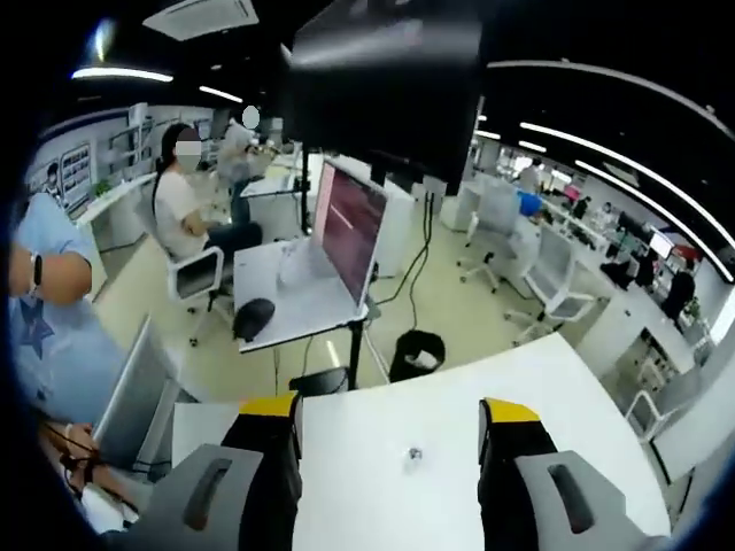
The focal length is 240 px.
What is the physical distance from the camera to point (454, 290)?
2124 millimetres

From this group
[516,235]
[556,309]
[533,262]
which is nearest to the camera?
[556,309]

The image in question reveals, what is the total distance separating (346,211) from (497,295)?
212.0cm

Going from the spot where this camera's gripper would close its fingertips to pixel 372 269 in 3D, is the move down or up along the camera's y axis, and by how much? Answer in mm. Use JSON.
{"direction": "up", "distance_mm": 85}

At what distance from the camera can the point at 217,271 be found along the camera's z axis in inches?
40.25

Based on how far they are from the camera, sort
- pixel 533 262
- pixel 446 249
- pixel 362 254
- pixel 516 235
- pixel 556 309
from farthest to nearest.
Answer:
1. pixel 446 249
2. pixel 516 235
3. pixel 533 262
4. pixel 556 309
5. pixel 362 254

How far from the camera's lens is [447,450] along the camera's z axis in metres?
0.39

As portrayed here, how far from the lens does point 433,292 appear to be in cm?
206.0

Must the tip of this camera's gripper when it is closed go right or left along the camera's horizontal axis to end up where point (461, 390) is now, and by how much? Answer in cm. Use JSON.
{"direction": "right", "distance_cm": 16.9}

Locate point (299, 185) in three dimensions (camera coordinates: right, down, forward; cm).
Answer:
(-44.1, -53.6, 113.9)

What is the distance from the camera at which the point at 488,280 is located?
2.38 meters

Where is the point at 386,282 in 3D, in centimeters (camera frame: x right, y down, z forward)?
(2.7, -3.9, 206.2)

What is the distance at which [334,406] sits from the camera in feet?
1.43

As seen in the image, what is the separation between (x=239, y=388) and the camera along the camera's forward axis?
1058 millimetres

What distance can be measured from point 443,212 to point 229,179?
275.6 cm

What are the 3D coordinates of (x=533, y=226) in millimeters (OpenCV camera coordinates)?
(1428, -580, 1944)

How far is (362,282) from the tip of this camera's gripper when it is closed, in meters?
0.30

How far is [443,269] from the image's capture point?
7.912 feet

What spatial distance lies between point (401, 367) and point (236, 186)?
189.1 cm

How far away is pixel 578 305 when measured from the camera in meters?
1.32

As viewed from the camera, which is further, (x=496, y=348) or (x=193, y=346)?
(x=496, y=348)

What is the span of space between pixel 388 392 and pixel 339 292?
0.773ft

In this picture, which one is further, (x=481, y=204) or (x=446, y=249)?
(x=446, y=249)

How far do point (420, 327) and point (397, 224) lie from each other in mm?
804

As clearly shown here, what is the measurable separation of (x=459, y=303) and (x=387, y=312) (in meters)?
0.65

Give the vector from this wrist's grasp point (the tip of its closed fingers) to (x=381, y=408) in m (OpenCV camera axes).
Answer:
(-0.014, 0.189, 0.323)

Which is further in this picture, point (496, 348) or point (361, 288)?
point (496, 348)
